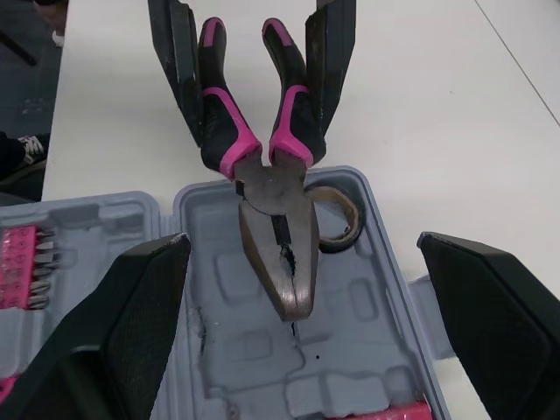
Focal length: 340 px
1. Which is the far one, point (192,351) or point (48,224)?
point (48,224)
2. Find the depth of point (106,240). Use mm. Leave out the unit.
195
3. Please compare point (255,148) and point (140,304) and say which is nearer to the camera.
point (140,304)
4. I'd like the distance from the camera to point (499,41). Use mm. Leave out the unit.
326
5. camera to point (208,320) distance pls
Use mm. Leave out the unit.
182
6. Estimate the distance that separates point (140,304) and point (208,320). Use mm. Leave out the unit.
123
7. What's the as-the-crow-flies distance from point (48,224) to point (255,148) (mm)? Leave out the unit.
138
8. Between point (499,41) and point (106,240), what's the distance (mm)? Leave out the unit.
382
